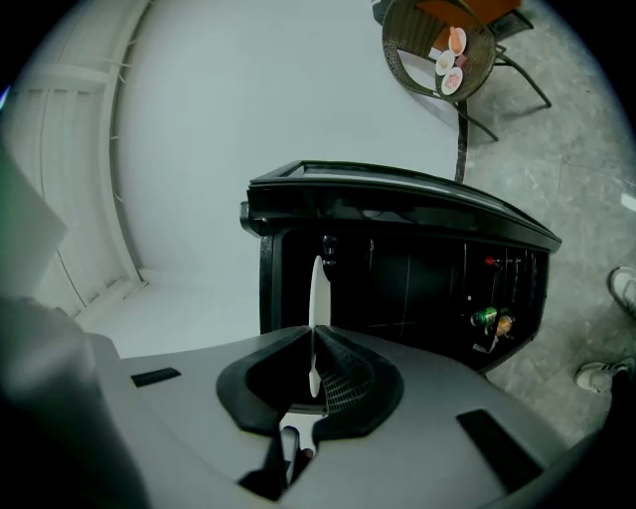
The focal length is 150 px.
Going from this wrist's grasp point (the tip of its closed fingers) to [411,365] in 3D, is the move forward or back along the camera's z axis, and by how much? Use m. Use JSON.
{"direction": "back", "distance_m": 0.055}

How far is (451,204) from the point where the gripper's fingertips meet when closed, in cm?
24.5

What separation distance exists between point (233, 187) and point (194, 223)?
397 millimetres

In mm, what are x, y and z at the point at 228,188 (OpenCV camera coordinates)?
(-512, -373, 746)

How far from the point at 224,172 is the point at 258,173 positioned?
0.705ft

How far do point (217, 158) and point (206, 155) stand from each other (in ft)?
0.272

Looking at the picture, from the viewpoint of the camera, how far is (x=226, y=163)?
684 mm

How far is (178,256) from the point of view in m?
0.938

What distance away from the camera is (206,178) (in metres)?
0.712

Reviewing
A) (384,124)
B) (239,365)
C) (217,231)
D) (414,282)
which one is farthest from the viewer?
(217,231)

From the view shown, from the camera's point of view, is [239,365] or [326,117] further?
[326,117]

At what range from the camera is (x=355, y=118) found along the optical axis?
0.584 meters

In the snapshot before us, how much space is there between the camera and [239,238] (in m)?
0.879

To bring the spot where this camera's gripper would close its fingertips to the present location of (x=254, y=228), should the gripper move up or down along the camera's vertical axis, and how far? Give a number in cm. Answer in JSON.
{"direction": "up", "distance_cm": 8.8}

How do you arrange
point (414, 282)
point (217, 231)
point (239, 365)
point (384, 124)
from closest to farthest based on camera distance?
point (239, 365) → point (414, 282) → point (384, 124) → point (217, 231)

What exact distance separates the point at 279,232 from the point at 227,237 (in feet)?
2.764

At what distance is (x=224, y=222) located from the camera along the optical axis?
833 millimetres

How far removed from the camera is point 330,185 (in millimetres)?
165

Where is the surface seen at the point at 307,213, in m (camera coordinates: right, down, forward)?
(-0.013, -0.051, 0.184)

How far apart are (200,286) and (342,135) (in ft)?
4.734

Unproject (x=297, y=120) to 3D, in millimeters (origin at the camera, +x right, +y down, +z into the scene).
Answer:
(-100, -664, 603)

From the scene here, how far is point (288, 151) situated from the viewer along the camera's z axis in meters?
0.671

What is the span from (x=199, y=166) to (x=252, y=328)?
3.335 feet

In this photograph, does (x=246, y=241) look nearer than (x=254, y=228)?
No

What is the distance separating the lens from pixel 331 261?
0.892 feet

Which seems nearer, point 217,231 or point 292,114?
point 292,114

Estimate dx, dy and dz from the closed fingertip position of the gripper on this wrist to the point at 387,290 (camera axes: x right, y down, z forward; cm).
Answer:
(23.5, 6.9, 35.3)
